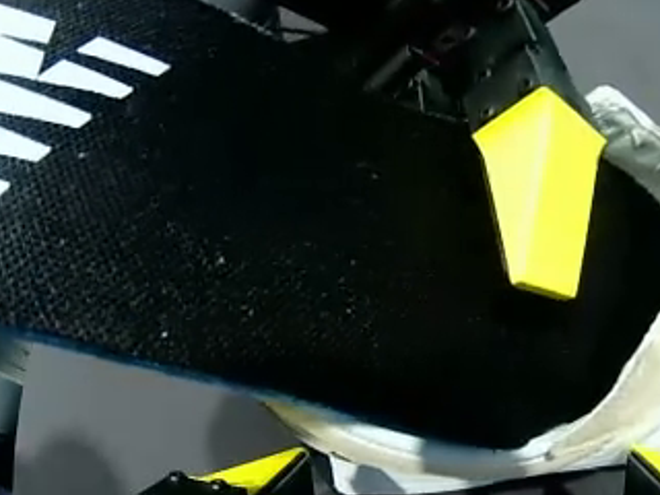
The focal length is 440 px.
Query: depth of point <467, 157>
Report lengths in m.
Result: 0.085 meters
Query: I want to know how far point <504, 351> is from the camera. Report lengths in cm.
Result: 7.6 centimeters
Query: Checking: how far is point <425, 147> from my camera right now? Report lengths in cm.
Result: 8.2 centimeters
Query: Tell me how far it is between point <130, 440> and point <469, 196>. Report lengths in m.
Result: 0.230 meters
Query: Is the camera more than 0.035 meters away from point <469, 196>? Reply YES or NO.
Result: YES
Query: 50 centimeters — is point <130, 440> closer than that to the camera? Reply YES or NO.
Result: YES
